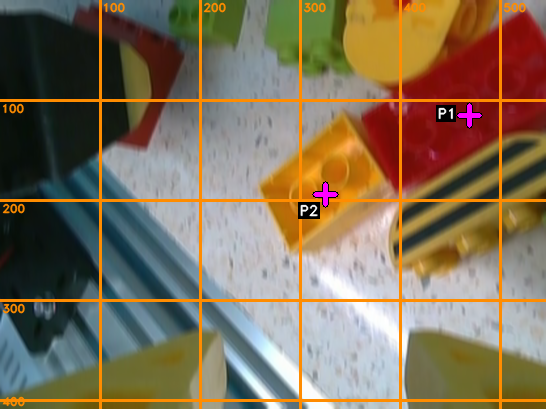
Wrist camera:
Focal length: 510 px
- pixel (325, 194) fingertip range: 10.0 cm
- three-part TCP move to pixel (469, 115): right 5.0 cm, up 1.4 cm and forward 8.7 cm
